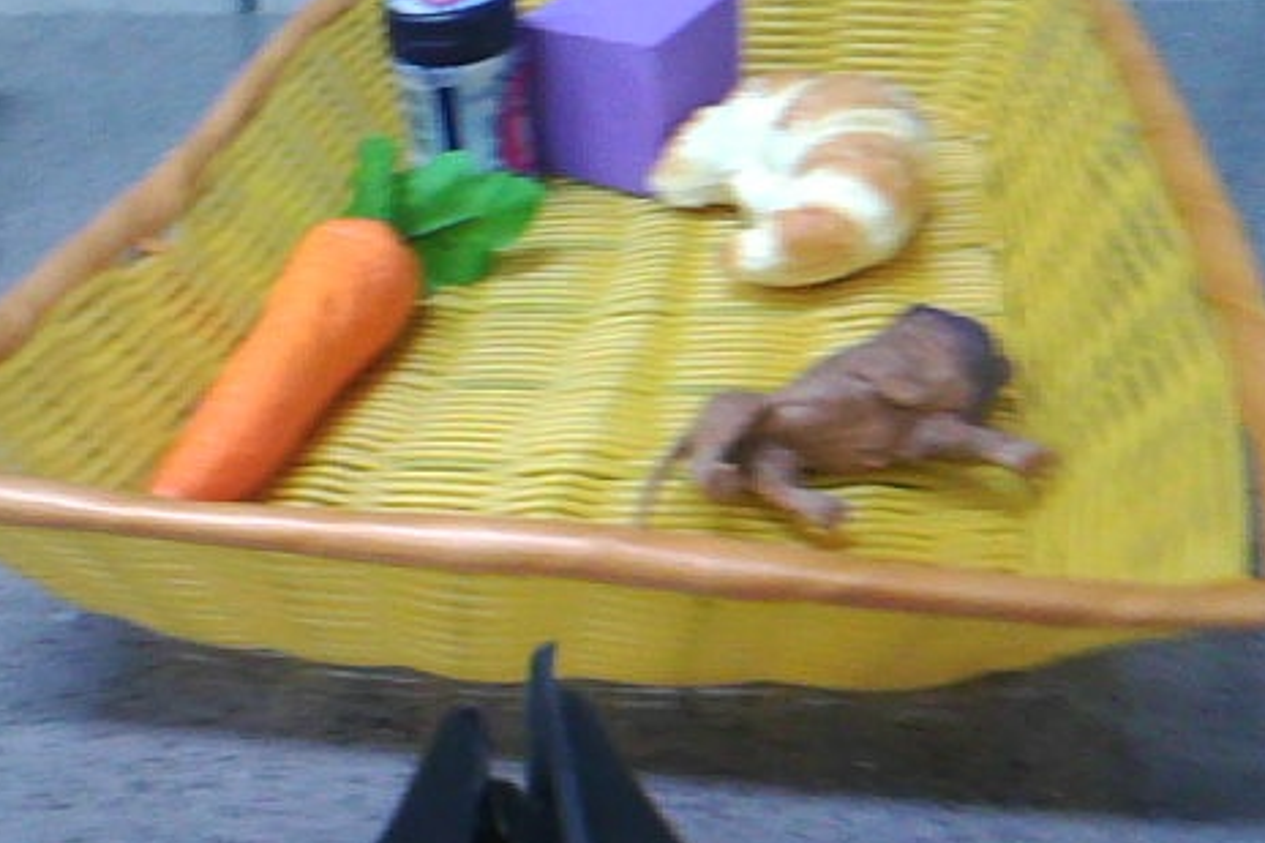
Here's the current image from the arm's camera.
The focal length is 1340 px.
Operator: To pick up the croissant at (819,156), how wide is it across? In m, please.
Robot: Close to 0.096 m.
